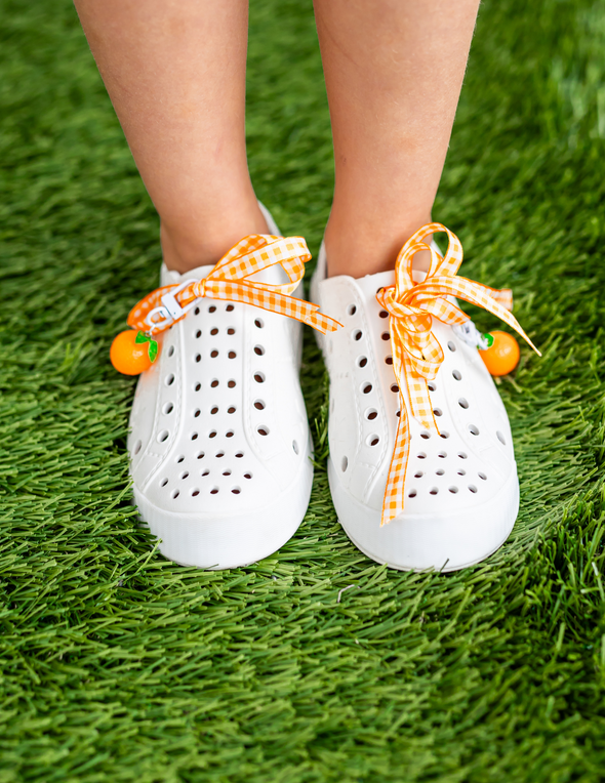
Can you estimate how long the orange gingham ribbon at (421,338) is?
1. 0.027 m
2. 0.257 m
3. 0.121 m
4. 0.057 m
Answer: 3
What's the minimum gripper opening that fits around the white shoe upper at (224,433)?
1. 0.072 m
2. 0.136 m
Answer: 1
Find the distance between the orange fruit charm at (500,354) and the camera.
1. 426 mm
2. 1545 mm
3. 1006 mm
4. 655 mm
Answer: 1
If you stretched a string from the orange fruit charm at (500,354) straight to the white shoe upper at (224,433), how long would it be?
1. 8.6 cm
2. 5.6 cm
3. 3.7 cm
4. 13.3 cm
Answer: 4
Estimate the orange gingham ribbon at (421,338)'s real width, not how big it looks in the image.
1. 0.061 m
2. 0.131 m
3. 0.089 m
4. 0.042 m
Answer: 1
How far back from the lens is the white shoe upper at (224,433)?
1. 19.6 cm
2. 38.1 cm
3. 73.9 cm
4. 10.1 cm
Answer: 2
